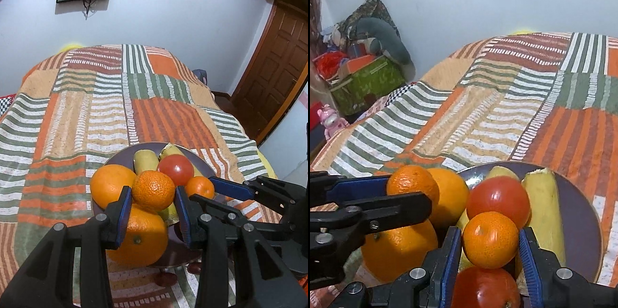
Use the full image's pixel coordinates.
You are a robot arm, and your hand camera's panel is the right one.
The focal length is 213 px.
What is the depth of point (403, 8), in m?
1.03
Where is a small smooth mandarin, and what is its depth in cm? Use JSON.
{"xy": [490, 240], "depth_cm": 11.7}
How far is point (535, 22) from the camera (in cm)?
94.6
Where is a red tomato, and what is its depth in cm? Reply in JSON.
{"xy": [484, 298], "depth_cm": 11.2}
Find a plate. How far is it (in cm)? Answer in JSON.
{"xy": [583, 230], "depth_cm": 16.4}
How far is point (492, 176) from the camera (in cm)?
20.5
